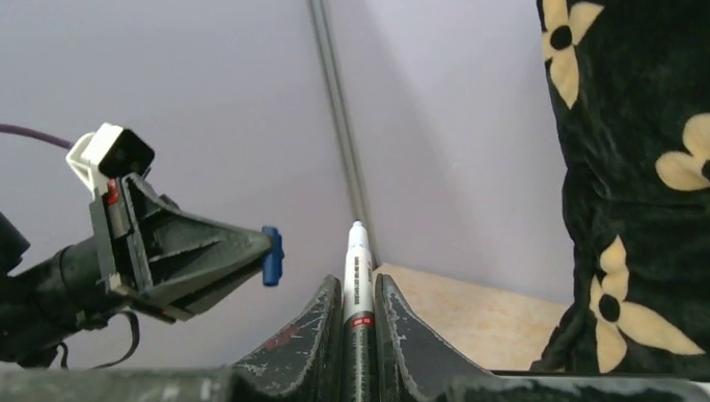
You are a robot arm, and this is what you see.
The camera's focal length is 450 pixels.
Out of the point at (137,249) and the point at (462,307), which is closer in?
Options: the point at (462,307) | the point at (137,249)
the point at (137,249)
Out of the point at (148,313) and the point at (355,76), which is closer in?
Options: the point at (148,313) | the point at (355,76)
the point at (148,313)
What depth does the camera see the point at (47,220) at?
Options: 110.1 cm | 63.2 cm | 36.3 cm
63.2 cm
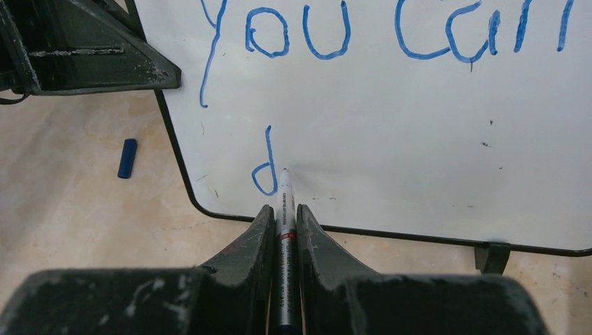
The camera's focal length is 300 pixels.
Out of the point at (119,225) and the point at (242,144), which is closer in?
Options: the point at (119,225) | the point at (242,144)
the point at (242,144)
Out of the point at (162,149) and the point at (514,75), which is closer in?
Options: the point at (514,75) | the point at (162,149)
the point at (514,75)
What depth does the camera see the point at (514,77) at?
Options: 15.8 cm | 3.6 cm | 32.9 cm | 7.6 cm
15.8 cm
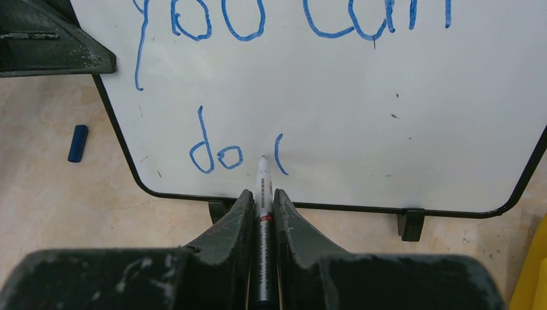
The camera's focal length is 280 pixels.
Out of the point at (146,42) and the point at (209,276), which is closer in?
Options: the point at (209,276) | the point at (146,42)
the point at (209,276)
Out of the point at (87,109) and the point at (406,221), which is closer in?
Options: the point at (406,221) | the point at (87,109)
the point at (406,221)
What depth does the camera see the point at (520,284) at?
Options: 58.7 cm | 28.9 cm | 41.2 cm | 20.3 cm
20.3 cm
